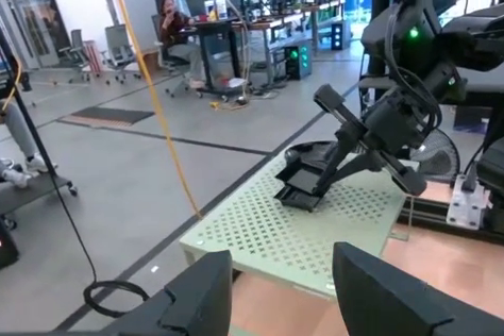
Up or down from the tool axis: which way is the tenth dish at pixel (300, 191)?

Down.

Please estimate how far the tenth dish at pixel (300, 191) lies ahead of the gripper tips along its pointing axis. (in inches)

Approximately 14.2 inches.

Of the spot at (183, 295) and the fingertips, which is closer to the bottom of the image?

The spot at (183, 295).

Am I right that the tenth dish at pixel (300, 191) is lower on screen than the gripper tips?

No.

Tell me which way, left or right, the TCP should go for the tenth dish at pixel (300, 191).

Right.

